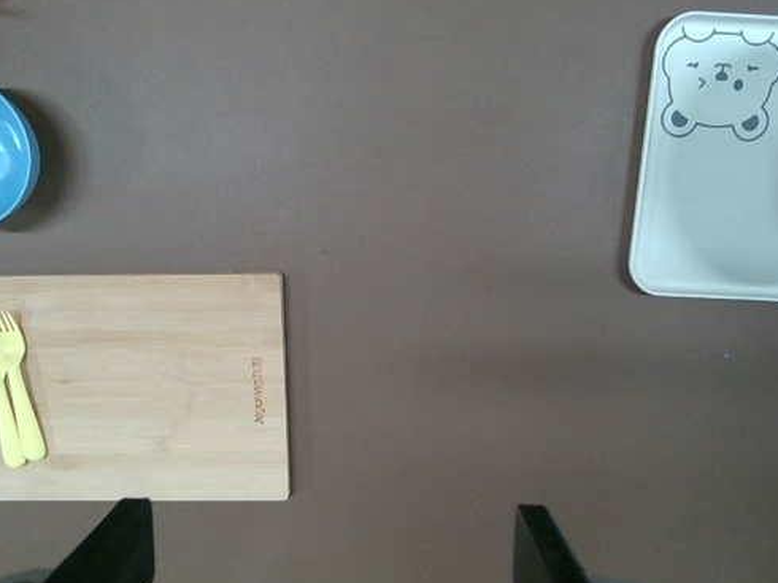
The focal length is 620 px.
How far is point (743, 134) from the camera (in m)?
0.589
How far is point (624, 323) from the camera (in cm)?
62.4
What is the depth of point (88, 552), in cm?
12.1
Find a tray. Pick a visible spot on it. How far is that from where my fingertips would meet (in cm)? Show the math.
Where the fingertips would meet: pixel (334, 538), depth ≈ 16.4 cm
Tray: pixel (734, 223), depth ≈ 60.5 cm
Ahead = object depth - fingertip depth = 60.5 - 16.4 = 44.1 cm
Right of the fingertips ≈ 36.8 cm
Down from the fingertips ≈ -14.4 cm
Distance = √(ahead² + right² + down²) = √(44.1² + 36.8² + (-14.4)²) = 59.2 cm
